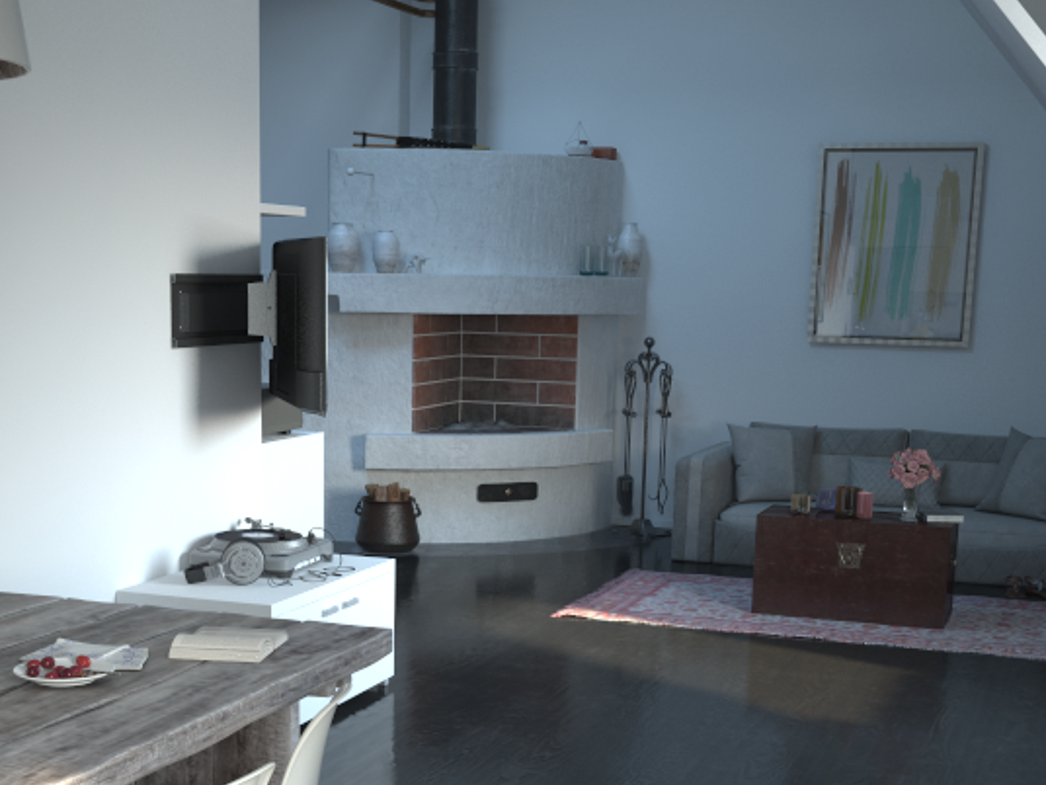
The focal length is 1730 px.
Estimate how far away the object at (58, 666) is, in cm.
355.1
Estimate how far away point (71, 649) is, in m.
3.766
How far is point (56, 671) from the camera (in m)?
3.546
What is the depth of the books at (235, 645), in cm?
387.1
